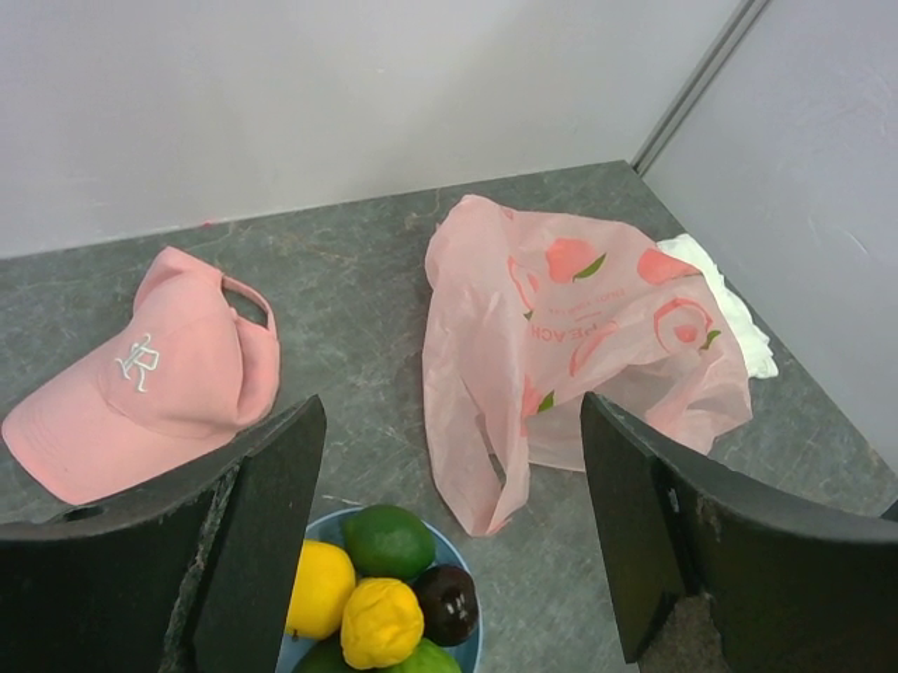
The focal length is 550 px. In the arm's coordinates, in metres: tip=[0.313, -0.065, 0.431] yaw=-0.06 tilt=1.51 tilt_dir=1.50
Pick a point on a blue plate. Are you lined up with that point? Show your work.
Blue plate: at (470, 652)
Where the gripper would land if lowered vertically: (342, 617)
Gap right in the image ≈ 0.118 m
Gap up in the image ≈ -0.014 m
Image right, in the arm's axes = (cos(yaw), sin(yaw)) = (cos(-0.06), sin(-0.06)) = (0.998, -0.060)
Image up, in the arm's axes = (-sin(yaw), cos(yaw)) = (0.060, 0.998)
Move = gap right · image right + gap up · image up = 0.118 · (0.998, -0.060) + (-0.014) · (0.060, 0.998) = (0.117, -0.021) m
New position = tip + move = (0.313, -0.065) + (0.117, -0.021) = (0.430, -0.086) m
Distance to move = √(0.117² + (-0.021)²) = 0.119 m
Lined up (within 0.02 m)? 0.119 ≥ 0.02, so no
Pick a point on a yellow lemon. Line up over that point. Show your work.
Yellow lemon: at (320, 590)
Where the gripper would land if lowered vertically: (342, 617)
Gap right in the image ≈ -0.019 m
Gap up in the image ≈ 0.018 m
Image right, in the arm's axes = (cos(yaw), sin(yaw)) = (cos(-0.06), sin(-0.06)) = (0.998, -0.060)
Image up, in the arm's axes = (-sin(yaw), cos(yaw)) = (0.060, 0.998)
Move = gap right · image right + gap up · image up = -0.019 · (0.998, -0.060) + 0.018 · (0.060, 0.998) = (-0.018, 0.019) m
New position = tip + move = (0.313, -0.065) + (-0.018, 0.019) = (0.295, -0.046) m
Distance to move = √((-0.018)² + 0.019²) = 0.026 m
Already lined up (within 0.02 m)? 0.026 ≥ 0.02, so no
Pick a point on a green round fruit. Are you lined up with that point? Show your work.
Green round fruit: at (389, 539)
Where the gripper would land if lowered vertically: (342, 617)
Gap right in the image ≈ 0.033 m
Gap up in the image ≈ 0.065 m
Image right, in the arm's axes = (cos(yaw), sin(yaw)) = (cos(-0.06), sin(-0.06)) = (0.998, -0.060)
Image up, in the arm's axes = (-sin(yaw), cos(yaw)) = (0.060, 0.998)
Move = gap right · image right + gap up · image up = 0.033 · (0.998, -0.060) + 0.065 · (0.060, 0.998) = (0.037, 0.063) m
New position = tip + move = (0.313, -0.065) + (0.037, 0.063) = (0.350, -0.002) m
Distance to move = √(0.037² + 0.063²) = 0.073 m
Lined up (within 0.02 m)? 0.073 ≥ 0.02, so no
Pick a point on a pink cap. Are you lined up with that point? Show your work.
Pink cap: at (155, 372)
Where the gripper would land if lowered vertically: (342, 617)
Gap right in the image ≈ -0.185 m
Gap up in the image ≈ 0.181 m
Image right, in the arm's axes = (cos(yaw), sin(yaw)) = (cos(-0.06), sin(-0.06)) = (0.998, -0.060)
Image up, in the arm's axes = (-sin(yaw), cos(yaw)) = (0.060, 0.998)
Move = gap right · image right + gap up · image up = -0.185 · (0.998, -0.060) + 0.181 · (0.060, 0.998) = (-0.174, 0.192) m
New position = tip + move = (0.313, -0.065) + (-0.174, 0.192) = (0.139, 0.127) m
Distance to move = √((-0.174)² + 0.192²) = 0.259 m
Lined up (within 0.02 m)? 0.259 ≥ 0.02, so no
